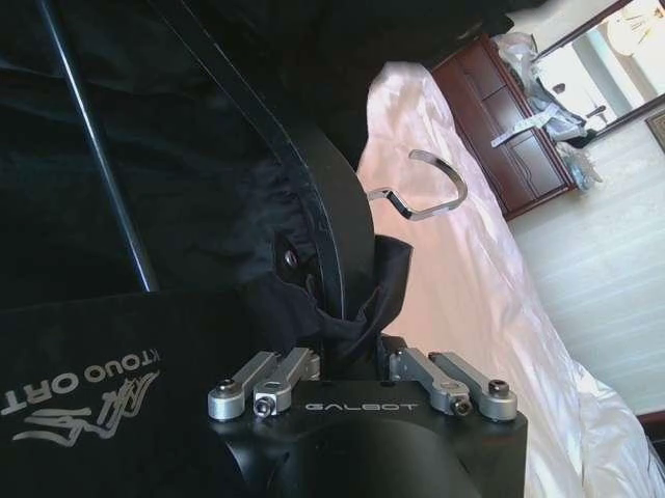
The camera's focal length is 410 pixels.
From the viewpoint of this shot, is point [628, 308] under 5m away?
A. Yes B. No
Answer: A. Yes
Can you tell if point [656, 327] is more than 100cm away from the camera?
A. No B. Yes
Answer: B. Yes
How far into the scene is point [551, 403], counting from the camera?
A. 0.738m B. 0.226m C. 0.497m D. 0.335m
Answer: A. 0.738m
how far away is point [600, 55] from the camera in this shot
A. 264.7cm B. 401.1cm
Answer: A. 264.7cm
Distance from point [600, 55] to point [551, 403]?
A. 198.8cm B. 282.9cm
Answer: B. 282.9cm
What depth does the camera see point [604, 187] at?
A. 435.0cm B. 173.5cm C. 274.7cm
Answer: C. 274.7cm
